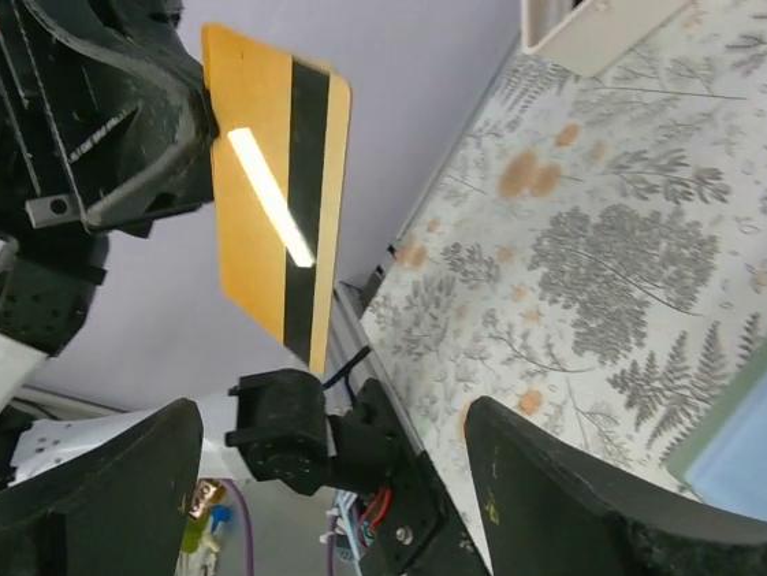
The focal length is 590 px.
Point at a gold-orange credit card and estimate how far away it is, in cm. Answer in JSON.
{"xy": [280, 96], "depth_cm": 14.0}
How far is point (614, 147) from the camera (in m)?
0.422
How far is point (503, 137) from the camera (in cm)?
55.2
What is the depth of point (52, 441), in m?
0.427
